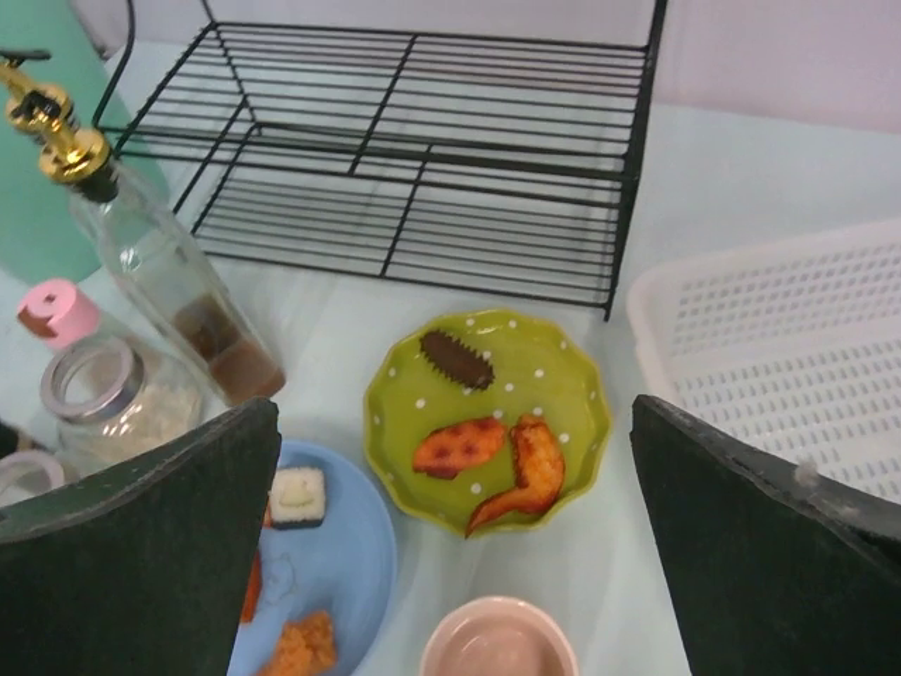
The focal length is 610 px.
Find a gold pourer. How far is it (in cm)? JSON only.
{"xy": [75, 154], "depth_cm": 30.9}
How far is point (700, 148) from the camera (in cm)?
64.2
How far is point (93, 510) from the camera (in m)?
0.079
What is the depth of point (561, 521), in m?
0.451
